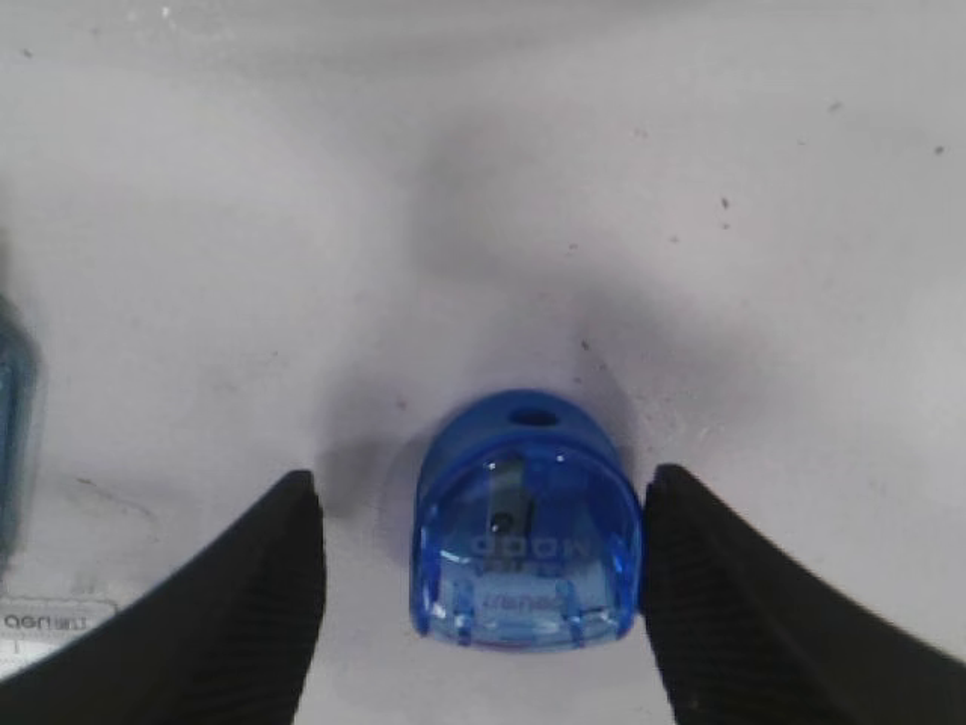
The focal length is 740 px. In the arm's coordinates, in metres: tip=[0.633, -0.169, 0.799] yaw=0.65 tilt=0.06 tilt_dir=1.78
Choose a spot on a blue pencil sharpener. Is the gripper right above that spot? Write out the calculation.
Blue pencil sharpener: pixel (526, 539)
Where the gripper would land: (478, 489)
Offset right in the image ≈ 0.007 m
Offset up in the image ≈ -0.003 m
Image right, in the arm's axes = (cos(yaw), sin(yaw)) = (cos(0.65), sin(0.65)) = (0.796, 0.605)
Image up, in the arm's axes = (-sin(yaw), cos(yaw)) = (-0.605, 0.796)
Move = offset right · image right + offset up · image up = 0.007 · (0.796, 0.605) + (-0.003) · (-0.605, 0.796) = (0.007, 0.002) m
New position = tip + move = (0.633, -0.169) + (0.007, 0.002) = (0.640, -0.167) m
Length of the move = √(0.007² + 0.002²) = 0.007 m
Lined up (within 0.02 m)? 0.007 < 0.02, so yes
